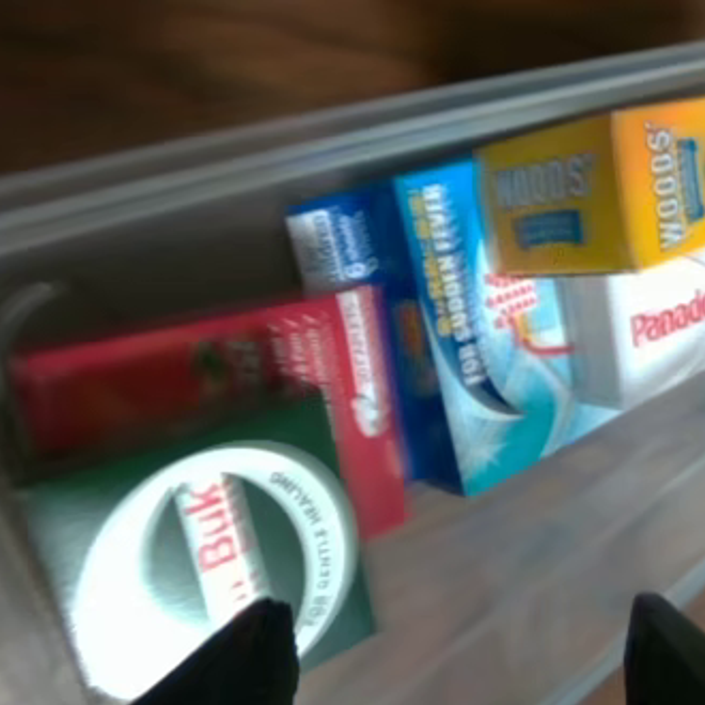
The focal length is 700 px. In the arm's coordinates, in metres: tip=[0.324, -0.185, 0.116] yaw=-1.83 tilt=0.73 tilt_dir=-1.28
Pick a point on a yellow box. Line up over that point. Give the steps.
Yellow box: at (631, 184)
Spot straight below the gripper: (249, 517)
Offset right in the picture ~ 0.090 m
Offset up in the picture ~ 0.075 m
Picture right, in the arm's axes = (cos(yaw), sin(yaw)) = (cos(-1.83), sin(-1.83)) = (-0.256, -0.967)
Picture up, in the arm's axes = (-sin(yaw), cos(yaw)) = (0.967, -0.256)
Move = offset right * picture right + offset up * picture up = 0.090 * (-0.256, -0.967) + 0.075 * (0.967, -0.256) = (0.049, -0.106) m
New position = tip + move = (0.324, -0.185) + (0.049, -0.106) = (0.373, -0.291) m
Distance to move = sqrt(0.049**2 + (-0.106)**2) = 0.117 m
Lined up before moving (within 0.02 m)? 0.117 >= 0.02, so no
